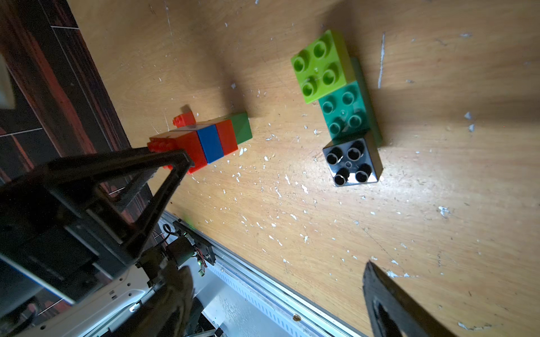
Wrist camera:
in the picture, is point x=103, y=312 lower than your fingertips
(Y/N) Y
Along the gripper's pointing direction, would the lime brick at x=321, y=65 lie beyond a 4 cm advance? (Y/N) Y
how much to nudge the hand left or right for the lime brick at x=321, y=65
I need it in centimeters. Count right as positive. 2.9
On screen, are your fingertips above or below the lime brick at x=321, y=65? below
